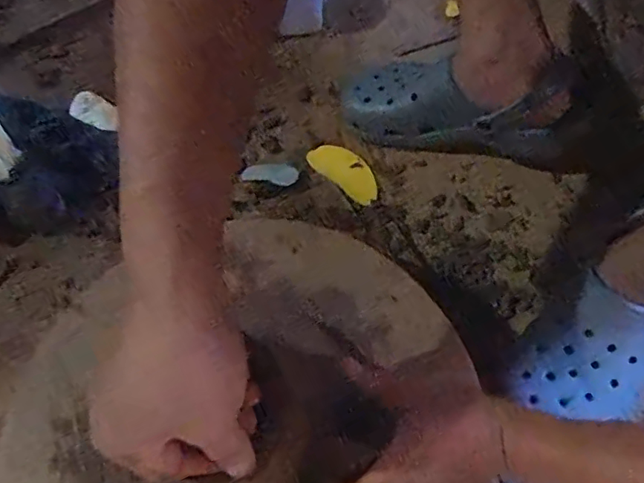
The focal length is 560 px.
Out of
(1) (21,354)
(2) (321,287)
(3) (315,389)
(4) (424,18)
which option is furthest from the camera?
(4) (424,18)

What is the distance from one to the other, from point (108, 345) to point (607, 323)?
0.536m

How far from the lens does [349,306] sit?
0.515m

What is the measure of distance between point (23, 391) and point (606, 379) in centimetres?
60.1

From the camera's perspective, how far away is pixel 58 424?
47.7 cm

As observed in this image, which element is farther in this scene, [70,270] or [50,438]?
[70,270]

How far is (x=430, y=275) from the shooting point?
610 mm

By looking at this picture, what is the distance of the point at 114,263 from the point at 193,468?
40.7 cm

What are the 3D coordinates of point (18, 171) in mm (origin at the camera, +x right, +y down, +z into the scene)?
(-358, -83, 661)

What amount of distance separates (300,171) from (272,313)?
0.245m

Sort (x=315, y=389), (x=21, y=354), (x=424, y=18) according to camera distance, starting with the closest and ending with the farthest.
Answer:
(x=315, y=389) → (x=21, y=354) → (x=424, y=18)

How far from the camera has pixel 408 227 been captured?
0.643 meters

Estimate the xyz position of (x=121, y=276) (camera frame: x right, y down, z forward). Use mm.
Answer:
(-240, 41, 669)

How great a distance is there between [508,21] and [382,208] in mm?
237

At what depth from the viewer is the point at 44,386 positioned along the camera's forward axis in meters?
0.619

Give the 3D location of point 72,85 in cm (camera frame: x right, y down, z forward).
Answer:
(-36.7, -22.9, 82.2)

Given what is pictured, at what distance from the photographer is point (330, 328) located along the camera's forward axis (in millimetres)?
494

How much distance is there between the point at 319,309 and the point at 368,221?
0.558ft

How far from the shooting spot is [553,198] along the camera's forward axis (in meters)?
0.643

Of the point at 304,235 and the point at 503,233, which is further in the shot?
the point at 503,233

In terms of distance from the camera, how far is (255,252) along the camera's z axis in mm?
525

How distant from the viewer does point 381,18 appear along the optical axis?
80.4cm

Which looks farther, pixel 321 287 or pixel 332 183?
pixel 332 183
